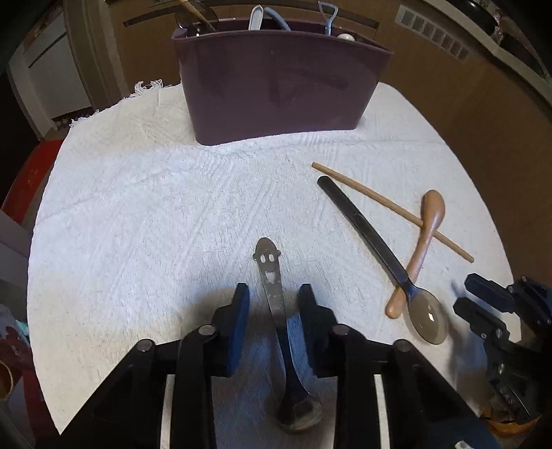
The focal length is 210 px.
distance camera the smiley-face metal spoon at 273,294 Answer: 13.0 centimeters
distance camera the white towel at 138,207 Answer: 14.3 centimeters
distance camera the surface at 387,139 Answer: 21.1 centimeters
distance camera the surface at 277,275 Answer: 13.5 centimeters
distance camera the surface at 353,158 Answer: 18.7 centimeters
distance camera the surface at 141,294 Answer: 11.9 centimeters
